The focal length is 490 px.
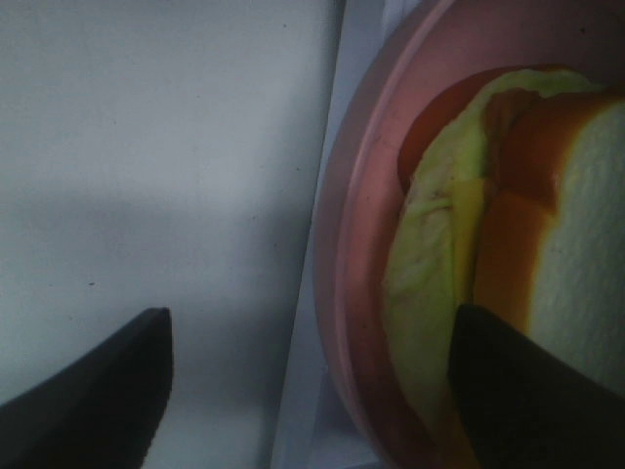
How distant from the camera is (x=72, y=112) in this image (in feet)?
0.580

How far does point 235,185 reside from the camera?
21.1 centimetres

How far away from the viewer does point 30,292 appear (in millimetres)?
181

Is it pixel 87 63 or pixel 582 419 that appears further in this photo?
pixel 87 63

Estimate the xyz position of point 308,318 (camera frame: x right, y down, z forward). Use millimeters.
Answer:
(-2, 44, 208)

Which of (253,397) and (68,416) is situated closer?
(68,416)

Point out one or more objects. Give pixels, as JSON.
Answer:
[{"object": "pink plate", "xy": [355, 196]}, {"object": "sandwich", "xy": [586, 254]}]

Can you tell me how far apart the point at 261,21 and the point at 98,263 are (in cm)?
11.8

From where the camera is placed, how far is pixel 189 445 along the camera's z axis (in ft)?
0.731

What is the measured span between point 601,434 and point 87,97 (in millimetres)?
179

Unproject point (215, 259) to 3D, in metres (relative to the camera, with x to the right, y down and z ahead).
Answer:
(-0.042, 0.019, 0.213)

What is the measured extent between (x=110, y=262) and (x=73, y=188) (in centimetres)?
3.2

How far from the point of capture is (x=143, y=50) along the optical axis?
184 mm

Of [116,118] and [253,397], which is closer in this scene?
[116,118]

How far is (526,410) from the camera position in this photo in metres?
0.086

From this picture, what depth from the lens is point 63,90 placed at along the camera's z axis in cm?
17.4

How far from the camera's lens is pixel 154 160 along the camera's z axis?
193 millimetres

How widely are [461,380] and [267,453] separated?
0.530 ft
